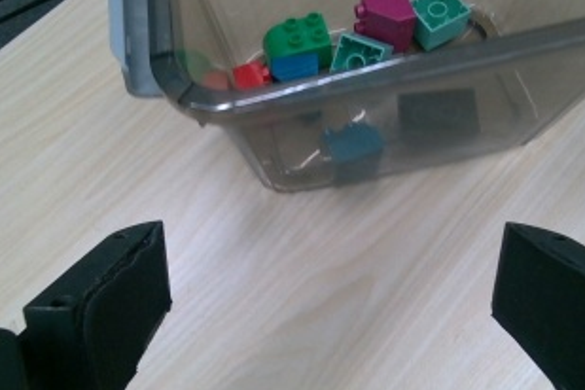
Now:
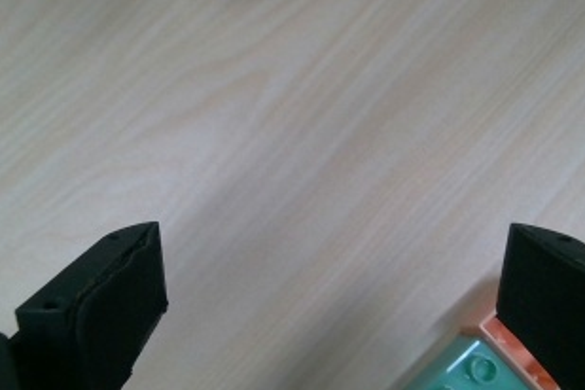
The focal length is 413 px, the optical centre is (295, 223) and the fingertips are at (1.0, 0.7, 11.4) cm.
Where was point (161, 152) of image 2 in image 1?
[297, 342]
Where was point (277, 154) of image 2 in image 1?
[384, 346]
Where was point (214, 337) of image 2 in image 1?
out of view
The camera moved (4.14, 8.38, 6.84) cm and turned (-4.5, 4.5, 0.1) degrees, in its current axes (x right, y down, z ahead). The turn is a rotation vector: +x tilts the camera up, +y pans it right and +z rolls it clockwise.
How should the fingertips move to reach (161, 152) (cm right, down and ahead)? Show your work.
Same point in image 1: (297, 342)
Lens distortion: small
Corrected for the turn = (297, 342) rotated by (4.5, -4.5, -0.1) degrees = (265, 308)
Disparity in y = 308 - 152 = 156 px
Pixels from centre = 308 - 223 = 85 px
Depth = (focal length * move down - pixels from centre * move ahead) / disparity = (413 * 8.38 - 85 * 6.84) / 156 = (3460.94 - 581.4) / 156 = 2879.54 / 156 = 18.5 cm
Right of the camera = (x - centre x) * depth / focal length = (161 - 295) * 18.5 / 413 = -6.0 cm
Down from the camera = (y - centre y) * depth / focal length = (152 - 223) * 18.5 / 413 = -3.2 cm
Offset = (right, down, depth) - fingertips = (-6.0, -3.2, 18.5) - (1.0, 0.7, 11.4) = (-7.0, -3.9, 7.1) cm
Would closing now pinch that exact spot? no
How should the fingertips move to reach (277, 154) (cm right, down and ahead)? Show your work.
Same point in image 1: (384, 346)
Lens distortion: small
Corrected for the turn = (384, 346) rotated by (4.5, -4.5, -0.1) degrees = (349, 310)
Disparity in y = 310 - 154 = 156 px
Pixels from centre = 310 - 223 = 87 px
Depth = (focal length * move down - pixels from centre * move ahead) / disparity = (413 * 8.38 - 87 * 6.84) / 156 = (3460.94 - 595.08) / 156 = 2865.86 / 156 = 18.4 cm
Right of the camera = (x - centre x) * depth / focal length = (277 - 295) * 18.4 / 413 = -0.8 cm
Down from the camera = (y - centre y) * depth / focal length = (154 - 223) * 18.4 / 413 = -3.1 cm
Offset = (right, down, depth) - fingertips = (-0.8, -3.1, 18.4) - (1.0, 0.7, 11.4) = (-1.8, -3.8, 7.0) cm
Would closing now pinch that exact spot? no
